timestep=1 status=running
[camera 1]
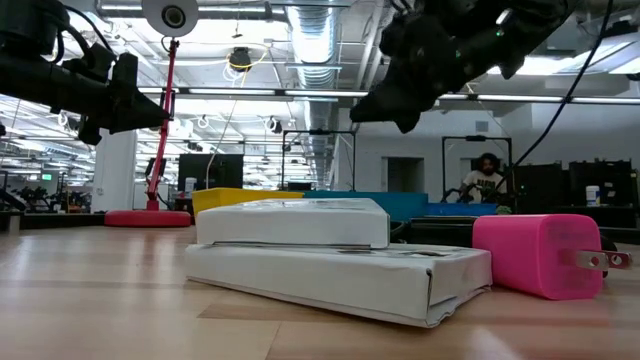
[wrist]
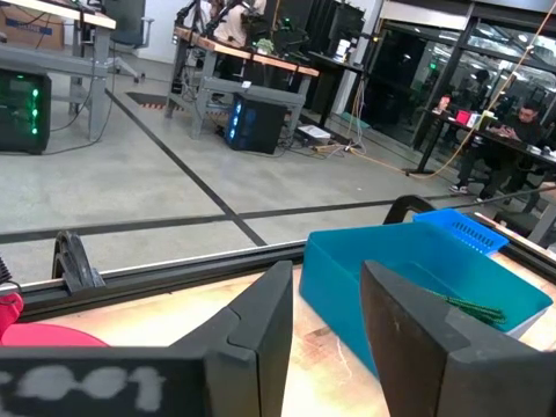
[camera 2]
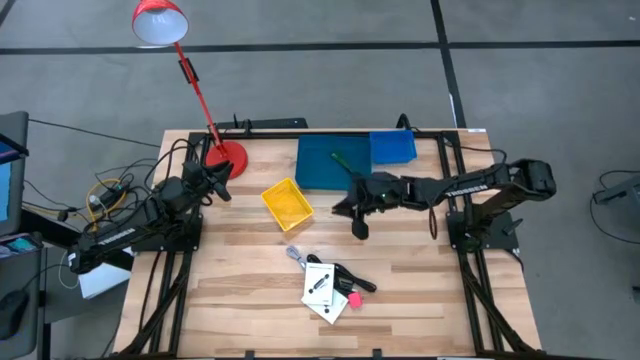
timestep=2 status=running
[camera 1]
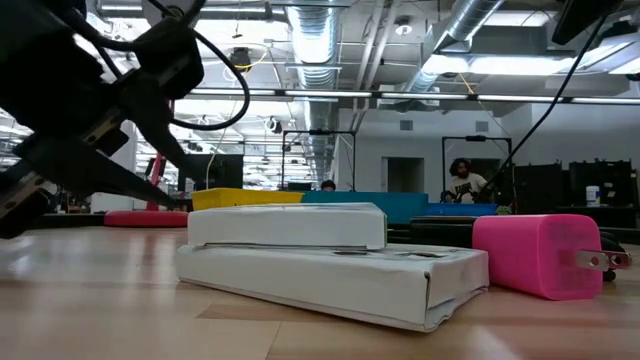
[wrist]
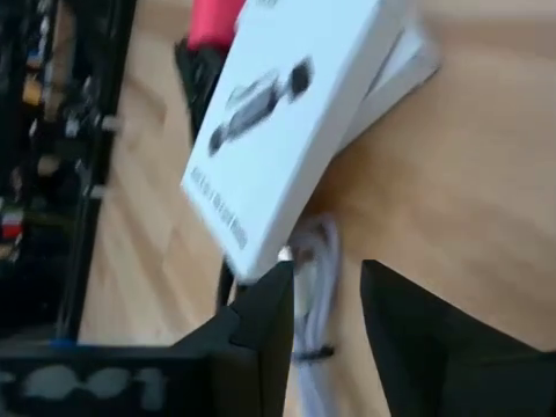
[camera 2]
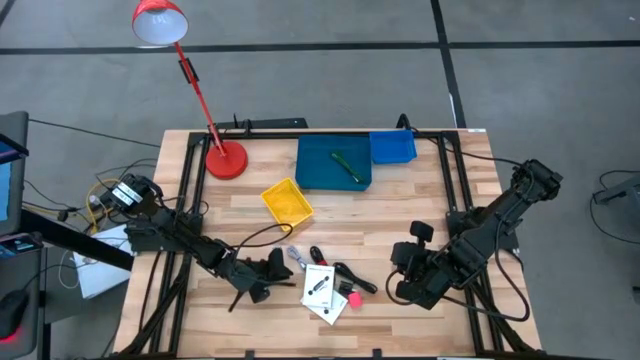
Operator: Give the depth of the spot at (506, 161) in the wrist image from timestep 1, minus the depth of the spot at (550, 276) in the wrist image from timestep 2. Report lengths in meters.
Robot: 3.30 m
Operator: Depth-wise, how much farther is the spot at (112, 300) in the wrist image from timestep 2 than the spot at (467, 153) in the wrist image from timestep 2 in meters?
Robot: about 0.38 m
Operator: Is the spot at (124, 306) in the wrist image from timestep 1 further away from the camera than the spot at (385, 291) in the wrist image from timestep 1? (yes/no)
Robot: yes
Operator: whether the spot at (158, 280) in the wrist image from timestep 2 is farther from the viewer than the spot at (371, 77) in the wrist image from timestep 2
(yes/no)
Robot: yes
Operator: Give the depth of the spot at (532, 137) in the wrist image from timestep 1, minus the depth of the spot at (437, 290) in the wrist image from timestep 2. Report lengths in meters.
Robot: 3.15 m
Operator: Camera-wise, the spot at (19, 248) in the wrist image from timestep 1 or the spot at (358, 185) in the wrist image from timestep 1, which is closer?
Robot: the spot at (19, 248) in the wrist image from timestep 1
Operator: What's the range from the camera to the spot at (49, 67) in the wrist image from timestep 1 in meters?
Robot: about 2.34 m
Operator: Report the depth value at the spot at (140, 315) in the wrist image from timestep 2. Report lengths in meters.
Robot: about 0.40 m
